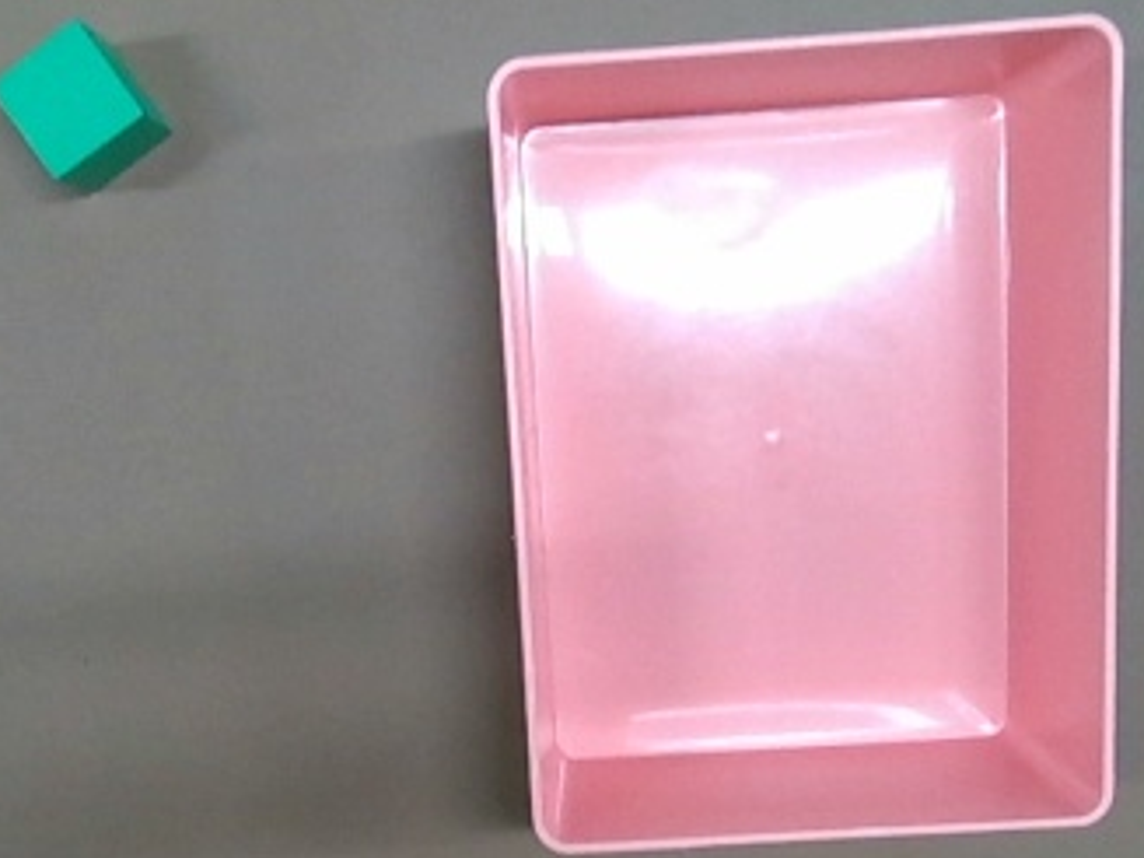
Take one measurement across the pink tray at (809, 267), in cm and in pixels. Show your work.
Physical span: about 32.6 cm
Edge pixels: (803, 40), (846, 834)
Span in pixels = sqrt((846 - 803)^2 + (834 - 40)^2) = 795 px
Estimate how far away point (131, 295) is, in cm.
63.8
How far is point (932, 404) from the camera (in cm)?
63.0
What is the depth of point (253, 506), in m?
0.65
